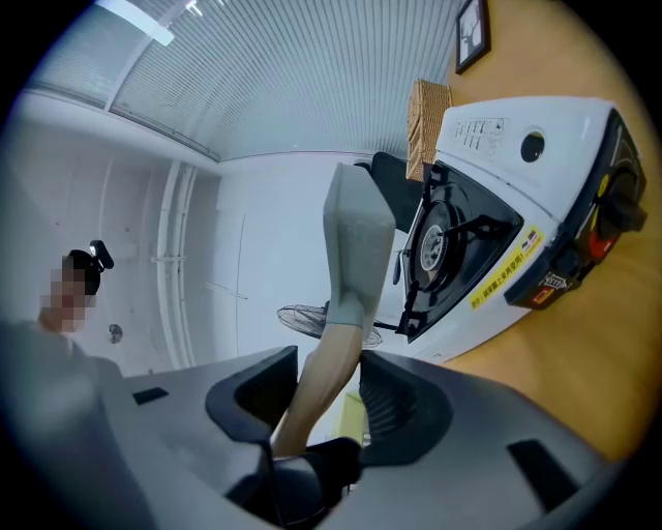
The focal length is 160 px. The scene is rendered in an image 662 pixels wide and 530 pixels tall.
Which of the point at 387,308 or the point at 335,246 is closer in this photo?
the point at 335,246

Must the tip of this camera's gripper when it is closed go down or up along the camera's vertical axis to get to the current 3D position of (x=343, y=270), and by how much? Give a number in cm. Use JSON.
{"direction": "up", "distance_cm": 5.2}

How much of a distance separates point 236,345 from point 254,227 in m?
1.321

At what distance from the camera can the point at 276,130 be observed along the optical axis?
2.414ft

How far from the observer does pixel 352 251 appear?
7.3 centimetres

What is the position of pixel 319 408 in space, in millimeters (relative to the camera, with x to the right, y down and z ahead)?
(-8, 78, 70)

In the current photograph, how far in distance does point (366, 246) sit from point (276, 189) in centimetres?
132.5

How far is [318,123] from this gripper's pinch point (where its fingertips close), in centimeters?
99.4

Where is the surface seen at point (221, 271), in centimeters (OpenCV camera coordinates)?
(-112.0, 2.4, 138.5)

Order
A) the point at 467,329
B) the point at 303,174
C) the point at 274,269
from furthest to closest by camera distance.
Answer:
1. the point at 274,269
2. the point at 303,174
3. the point at 467,329

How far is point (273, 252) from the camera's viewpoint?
126.4 cm

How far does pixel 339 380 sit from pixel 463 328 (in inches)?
4.88

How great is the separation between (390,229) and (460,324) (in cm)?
12.8

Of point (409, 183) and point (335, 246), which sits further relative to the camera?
point (409, 183)

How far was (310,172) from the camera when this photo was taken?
1035 mm

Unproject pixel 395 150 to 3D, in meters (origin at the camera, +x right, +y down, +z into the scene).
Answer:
(0.366, -0.691, 0.744)

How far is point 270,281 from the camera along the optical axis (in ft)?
4.322

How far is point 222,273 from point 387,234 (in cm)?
173.9

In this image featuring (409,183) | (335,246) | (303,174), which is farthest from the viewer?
(303,174)

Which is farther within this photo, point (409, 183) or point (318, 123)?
point (409, 183)

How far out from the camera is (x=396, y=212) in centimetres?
94.0

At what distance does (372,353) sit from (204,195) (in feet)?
6.605

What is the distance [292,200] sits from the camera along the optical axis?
3.724 ft

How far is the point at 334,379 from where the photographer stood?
0.073 m

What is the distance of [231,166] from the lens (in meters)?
1.173

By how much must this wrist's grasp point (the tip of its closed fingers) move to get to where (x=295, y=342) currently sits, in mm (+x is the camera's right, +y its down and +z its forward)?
(-348, 636, 1274)

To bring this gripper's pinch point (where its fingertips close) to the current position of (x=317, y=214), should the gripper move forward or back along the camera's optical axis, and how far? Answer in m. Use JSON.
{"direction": "forward", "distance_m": 1.021}
